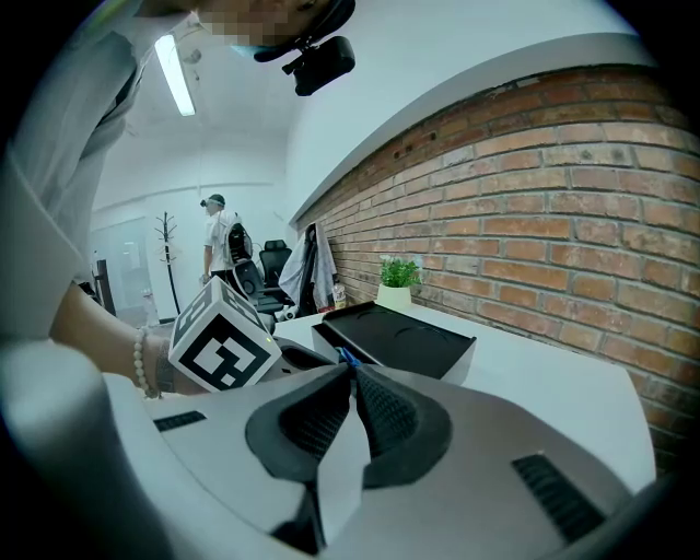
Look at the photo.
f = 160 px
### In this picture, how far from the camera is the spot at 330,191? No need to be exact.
1.29 m

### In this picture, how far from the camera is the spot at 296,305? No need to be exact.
1.37 m

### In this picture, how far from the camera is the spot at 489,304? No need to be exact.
0.40 m

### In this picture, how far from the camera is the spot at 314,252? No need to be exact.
1.14 m

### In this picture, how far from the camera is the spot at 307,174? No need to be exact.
1.32 m

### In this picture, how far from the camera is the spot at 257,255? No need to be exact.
2.52 m

